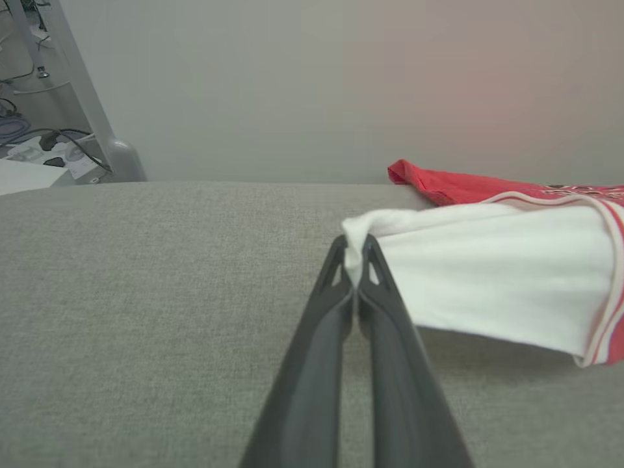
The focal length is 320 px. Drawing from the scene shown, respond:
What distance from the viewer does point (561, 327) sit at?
121 millimetres

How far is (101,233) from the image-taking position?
0.224 m

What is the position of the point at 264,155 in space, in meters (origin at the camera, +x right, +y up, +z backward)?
(-0.073, 0.123, -0.499)

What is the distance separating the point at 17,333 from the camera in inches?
6.84

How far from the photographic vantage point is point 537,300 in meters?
0.118

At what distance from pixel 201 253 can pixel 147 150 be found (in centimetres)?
36.5

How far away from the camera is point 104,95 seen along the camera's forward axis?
43.4 centimetres

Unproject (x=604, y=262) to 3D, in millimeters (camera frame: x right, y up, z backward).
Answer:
(117, -12, -115)

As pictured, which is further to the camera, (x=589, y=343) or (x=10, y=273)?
(x=10, y=273)

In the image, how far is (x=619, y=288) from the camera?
11.5cm

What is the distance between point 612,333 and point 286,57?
0.407 meters

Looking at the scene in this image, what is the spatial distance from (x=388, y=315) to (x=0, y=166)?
29.28 inches

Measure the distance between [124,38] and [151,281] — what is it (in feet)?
1.116

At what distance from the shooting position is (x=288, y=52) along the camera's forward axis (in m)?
0.385

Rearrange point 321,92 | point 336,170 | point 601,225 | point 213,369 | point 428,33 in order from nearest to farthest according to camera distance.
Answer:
point 601,225
point 213,369
point 428,33
point 321,92
point 336,170

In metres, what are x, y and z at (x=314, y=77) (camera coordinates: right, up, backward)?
(0.003, 0.204, -0.406)

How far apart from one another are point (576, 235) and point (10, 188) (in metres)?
0.719

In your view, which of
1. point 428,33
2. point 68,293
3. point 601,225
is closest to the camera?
point 601,225

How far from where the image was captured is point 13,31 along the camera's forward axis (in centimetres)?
140.7

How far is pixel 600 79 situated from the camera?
15.49 inches

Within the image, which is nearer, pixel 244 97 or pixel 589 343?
pixel 589 343

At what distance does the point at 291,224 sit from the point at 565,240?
0.166m

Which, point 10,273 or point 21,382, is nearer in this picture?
point 21,382
